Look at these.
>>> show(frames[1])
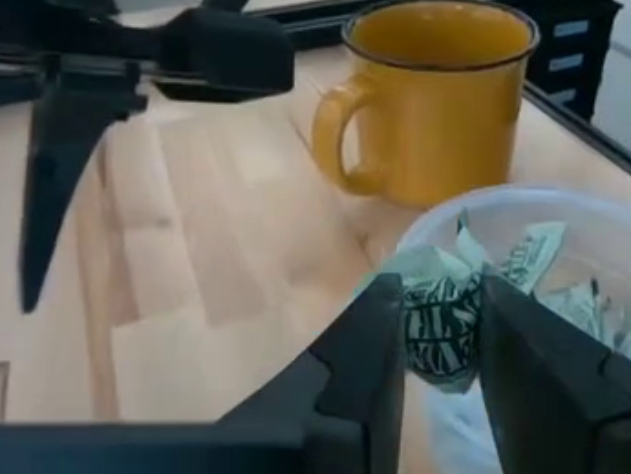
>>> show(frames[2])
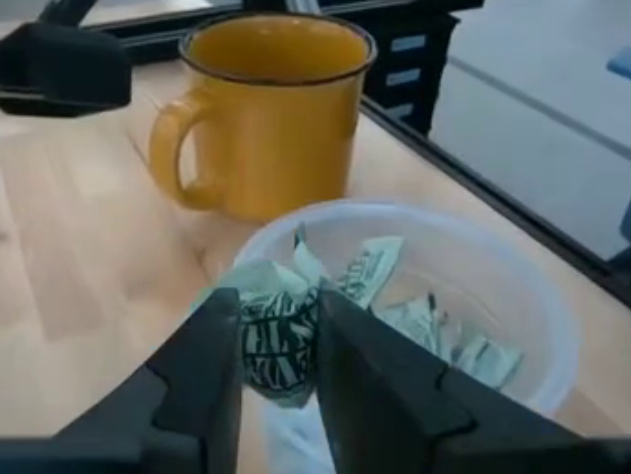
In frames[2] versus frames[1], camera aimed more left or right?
Right.
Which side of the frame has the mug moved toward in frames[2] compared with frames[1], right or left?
Left.
